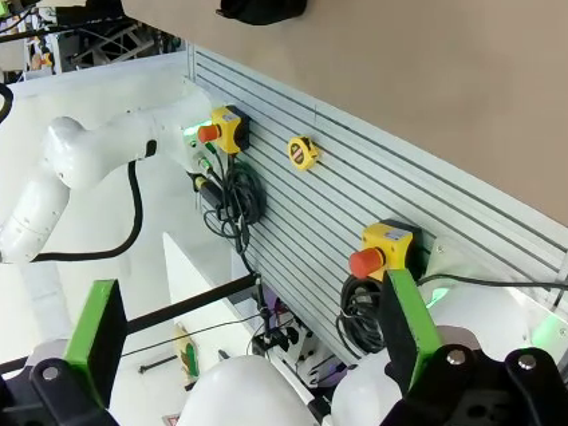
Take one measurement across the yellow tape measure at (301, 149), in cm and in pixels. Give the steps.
Actual size ≈ 6.3 cm
Opposite edges: (295, 137), (310, 168)
Size in the image = √((310 − 295)² + (168 − 137)²) = 34 px
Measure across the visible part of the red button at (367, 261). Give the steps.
Actual size ≈ 5.1 cm
Opposite edges: (350, 270), (382, 254)
Size in the image = √((382 − 350)² + (270 − 254)²) = 36 px
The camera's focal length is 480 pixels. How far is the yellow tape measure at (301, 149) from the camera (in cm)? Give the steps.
Distance from the camera = focal length × actual size / size in the image = 480 × 6.3 / 34 = 88.9 cm
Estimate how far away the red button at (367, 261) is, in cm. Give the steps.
Distance from the camera = focal length × actual size / size in the image = 480 × 5.1 / 36 = 68.0 cm
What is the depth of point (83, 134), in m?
1.022
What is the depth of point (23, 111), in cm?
183.8
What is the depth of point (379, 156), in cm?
71.6
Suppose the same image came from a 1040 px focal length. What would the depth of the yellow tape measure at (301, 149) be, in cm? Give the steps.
Distance from the camera = focal length × actual size / size in the image = 1040 × 6.3 / 34 = 192.7 cm
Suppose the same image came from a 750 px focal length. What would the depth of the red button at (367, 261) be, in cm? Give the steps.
Distance from the camera = focal length × actual size / size in the image = 750 × 5.1 / 36 = 106.2 cm
